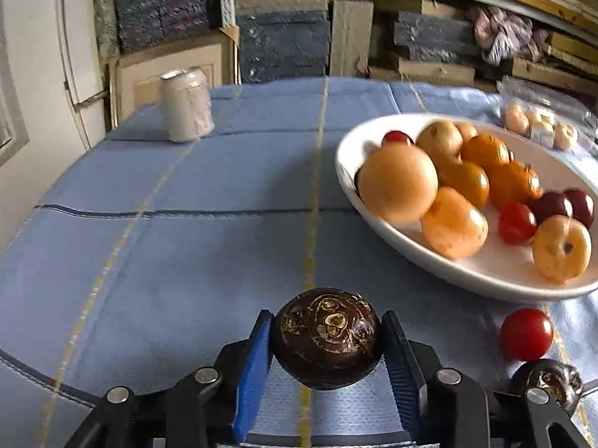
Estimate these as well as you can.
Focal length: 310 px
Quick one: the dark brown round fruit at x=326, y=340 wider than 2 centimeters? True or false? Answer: true
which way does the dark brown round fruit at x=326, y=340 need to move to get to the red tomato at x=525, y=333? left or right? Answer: right
